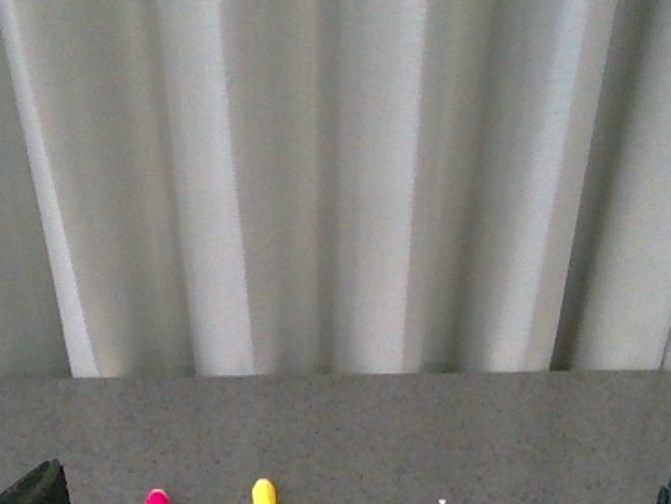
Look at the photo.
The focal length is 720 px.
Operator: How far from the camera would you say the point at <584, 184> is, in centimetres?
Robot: 65.5 centimetres
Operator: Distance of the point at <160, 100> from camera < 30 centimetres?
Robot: no
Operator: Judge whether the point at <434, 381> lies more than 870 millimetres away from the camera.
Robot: no
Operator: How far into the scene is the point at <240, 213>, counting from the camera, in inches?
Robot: 23.2 inches
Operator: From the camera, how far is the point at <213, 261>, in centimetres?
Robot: 62.4 centimetres
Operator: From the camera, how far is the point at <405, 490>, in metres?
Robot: 0.514 metres
